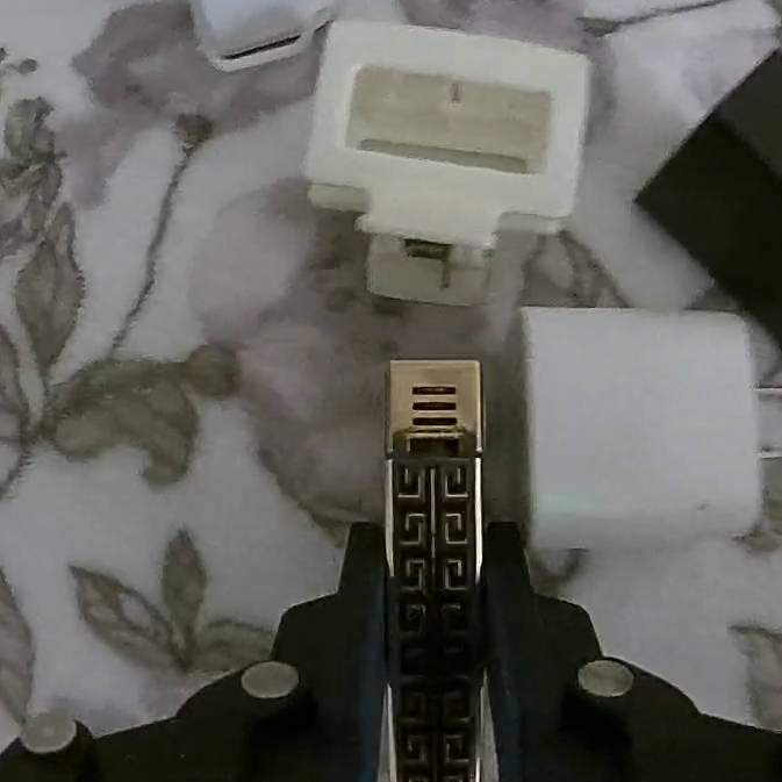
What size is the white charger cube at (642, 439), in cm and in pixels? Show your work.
Actual size ≈ 4.1 cm
Endpoints: (639, 310), (645, 549)
Size in pixels = √((645 − 639)² + (549 − 310)²) = 239 px
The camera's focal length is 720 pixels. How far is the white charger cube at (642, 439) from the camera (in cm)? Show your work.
Distance from the camera = focal length × actual size ÷ size in pixels = 720 × 4.1 ÷ 239 = 12.4 cm
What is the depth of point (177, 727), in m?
0.069
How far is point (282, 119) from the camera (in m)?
0.153
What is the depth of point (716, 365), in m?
0.118
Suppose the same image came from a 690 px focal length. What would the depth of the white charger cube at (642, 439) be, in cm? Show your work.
Distance from the camera = focal length × actual size ÷ size in pixels = 690 × 4.1 ÷ 239 = 11.8 cm
